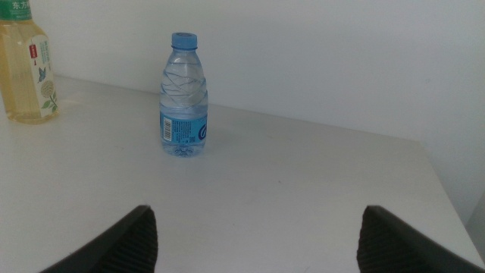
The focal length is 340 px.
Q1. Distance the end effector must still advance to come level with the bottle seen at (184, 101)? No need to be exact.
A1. ~329mm

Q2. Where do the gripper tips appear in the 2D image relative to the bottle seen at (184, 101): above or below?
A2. below

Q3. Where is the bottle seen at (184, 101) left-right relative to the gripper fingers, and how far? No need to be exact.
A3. left: 84mm

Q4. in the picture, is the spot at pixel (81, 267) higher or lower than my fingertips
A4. lower

